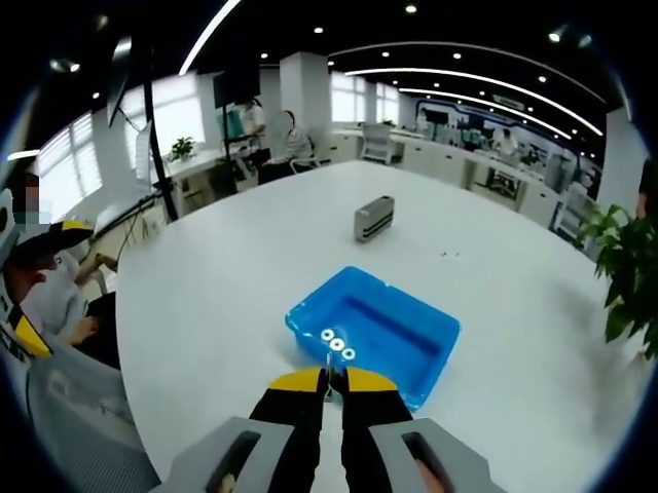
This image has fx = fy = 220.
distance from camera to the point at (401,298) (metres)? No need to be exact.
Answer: 0.26 m
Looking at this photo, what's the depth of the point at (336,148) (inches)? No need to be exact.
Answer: 119 in
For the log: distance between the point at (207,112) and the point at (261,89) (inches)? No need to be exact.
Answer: 46 in
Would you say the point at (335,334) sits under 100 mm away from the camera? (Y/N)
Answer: N
